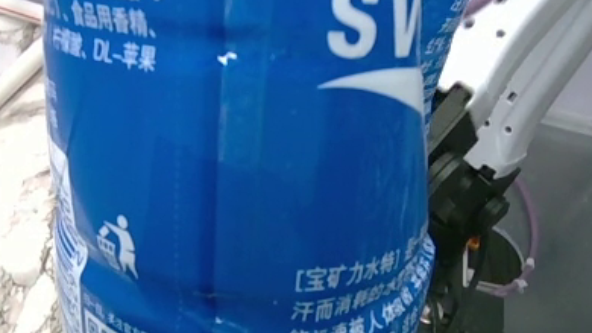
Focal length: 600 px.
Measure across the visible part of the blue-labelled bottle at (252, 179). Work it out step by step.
True size ≈ 4.3 cm
Edges: (57, 186), (426, 174)
Apparent size = √((426 − 57)² + (186 − 174)²) = 369 px
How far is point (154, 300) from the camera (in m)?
0.066
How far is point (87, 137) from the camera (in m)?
0.063
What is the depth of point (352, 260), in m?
0.064
